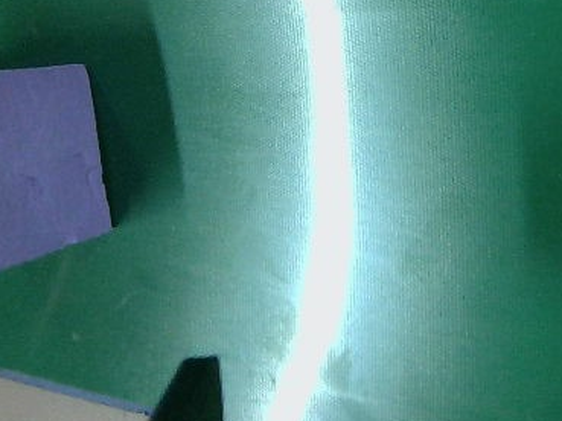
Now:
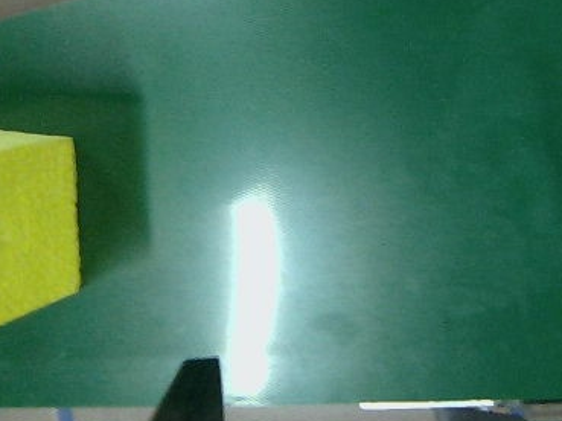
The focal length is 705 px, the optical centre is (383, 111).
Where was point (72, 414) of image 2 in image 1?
hidden
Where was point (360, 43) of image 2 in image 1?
out of view
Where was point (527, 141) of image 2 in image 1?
out of view
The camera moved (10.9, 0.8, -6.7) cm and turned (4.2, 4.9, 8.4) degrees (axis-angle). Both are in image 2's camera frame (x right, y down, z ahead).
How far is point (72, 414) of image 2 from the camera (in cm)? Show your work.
Same point in image 1: hidden, so can't triangulate
Depth by eye ≈ 36.4 cm
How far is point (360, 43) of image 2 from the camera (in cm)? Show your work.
Same point in image 1: out of view, so can't triangulate
Depth by eye ≈ 21.9 cm
